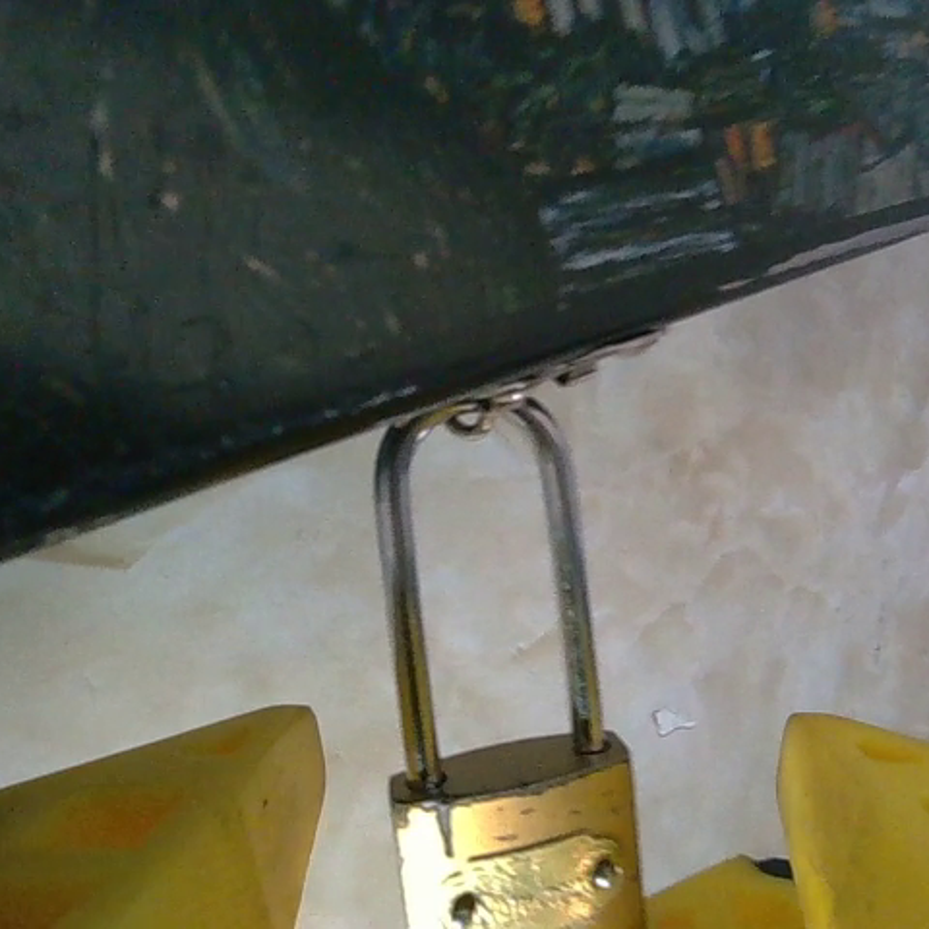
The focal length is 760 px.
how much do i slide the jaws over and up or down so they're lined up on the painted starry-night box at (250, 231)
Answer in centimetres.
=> left by 1.9cm and up by 6.5cm
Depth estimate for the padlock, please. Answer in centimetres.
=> 8.1cm
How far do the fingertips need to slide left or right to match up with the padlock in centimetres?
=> left by 0.4cm
